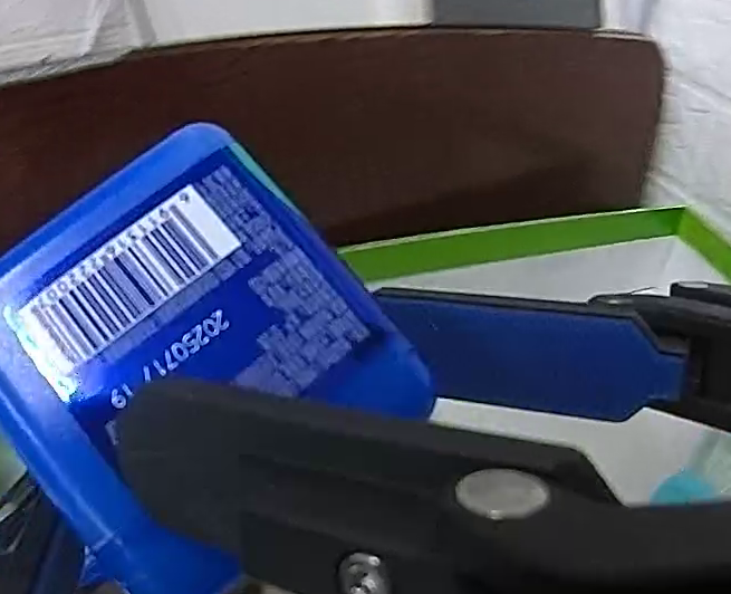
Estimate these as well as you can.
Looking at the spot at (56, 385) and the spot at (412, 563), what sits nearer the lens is the spot at (412, 563).
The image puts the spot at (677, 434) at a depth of 36 cm.
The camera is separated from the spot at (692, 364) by 10 cm.
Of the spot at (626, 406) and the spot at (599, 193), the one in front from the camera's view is the spot at (626, 406).
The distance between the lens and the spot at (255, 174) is 10 cm.
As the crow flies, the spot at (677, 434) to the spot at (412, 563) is 36 cm.
